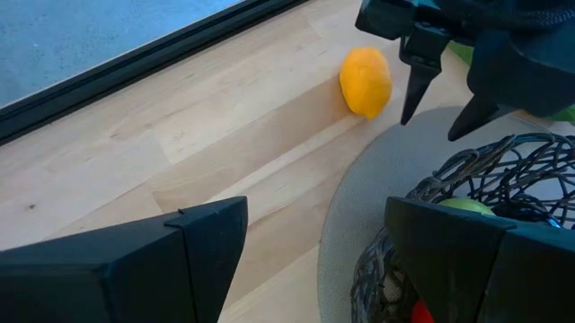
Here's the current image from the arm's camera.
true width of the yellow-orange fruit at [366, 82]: 5.4cm
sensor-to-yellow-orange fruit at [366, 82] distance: 29.3cm
